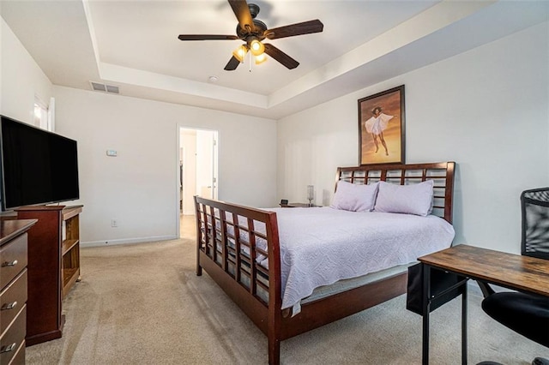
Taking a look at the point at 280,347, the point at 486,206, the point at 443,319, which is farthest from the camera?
the point at 486,206

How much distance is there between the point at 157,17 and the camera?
258cm

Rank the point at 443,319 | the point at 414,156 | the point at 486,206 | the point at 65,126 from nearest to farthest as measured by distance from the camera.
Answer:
1. the point at 443,319
2. the point at 486,206
3. the point at 414,156
4. the point at 65,126

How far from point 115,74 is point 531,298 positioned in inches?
192

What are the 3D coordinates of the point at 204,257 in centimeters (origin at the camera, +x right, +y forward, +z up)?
(-79, 286, -85)

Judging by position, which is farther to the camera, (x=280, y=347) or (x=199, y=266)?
(x=199, y=266)

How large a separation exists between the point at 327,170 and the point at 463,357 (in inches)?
132

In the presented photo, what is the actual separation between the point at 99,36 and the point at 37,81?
1065mm

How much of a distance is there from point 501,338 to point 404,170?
1958mm

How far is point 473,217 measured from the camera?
273 cm

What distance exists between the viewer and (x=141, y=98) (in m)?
4.47

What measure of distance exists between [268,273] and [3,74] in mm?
2872

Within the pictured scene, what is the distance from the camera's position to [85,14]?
2.23 m

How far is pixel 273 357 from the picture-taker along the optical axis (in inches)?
60.0

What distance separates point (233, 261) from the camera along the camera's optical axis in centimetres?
219

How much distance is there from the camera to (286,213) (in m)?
2.96

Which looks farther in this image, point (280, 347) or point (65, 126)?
point (65, 126)

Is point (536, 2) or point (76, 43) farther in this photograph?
point (76, 43)

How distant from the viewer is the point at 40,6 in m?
2.09

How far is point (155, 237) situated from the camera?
15.3 ft

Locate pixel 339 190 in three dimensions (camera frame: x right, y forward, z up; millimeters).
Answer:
(955, 3736, -120)

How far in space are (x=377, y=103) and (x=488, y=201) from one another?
6.08 feet

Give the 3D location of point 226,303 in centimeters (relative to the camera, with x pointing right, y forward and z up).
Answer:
(-45, 235, -112)
